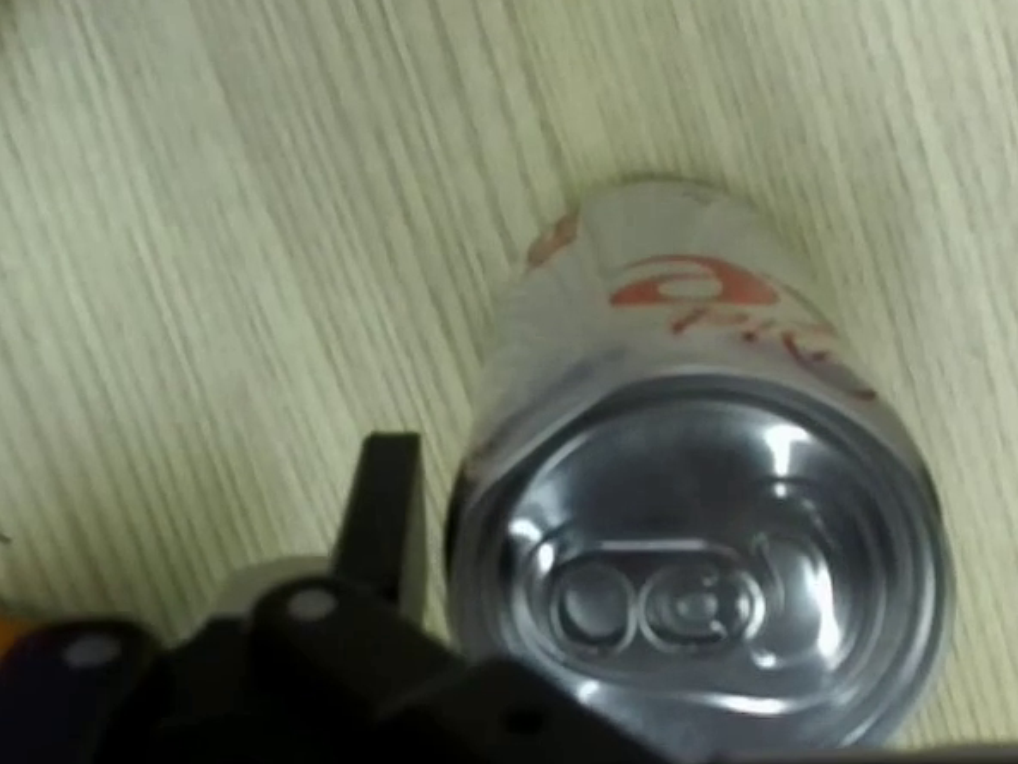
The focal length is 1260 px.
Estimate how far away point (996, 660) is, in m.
0.25
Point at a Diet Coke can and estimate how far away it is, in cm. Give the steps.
Position in the image: (689, 486)
Endpoints: (473, 420), (945, 531)
Apparent span = sqrt((945 - 473)^2 + (531 - 420)^2) = 485 px
True span: about 5.4 cm
Distance = focal length * true span / apparent span = 1260 * 5.4 / 485 = 14.0 cm
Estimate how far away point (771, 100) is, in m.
0.22
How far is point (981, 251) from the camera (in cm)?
22.8
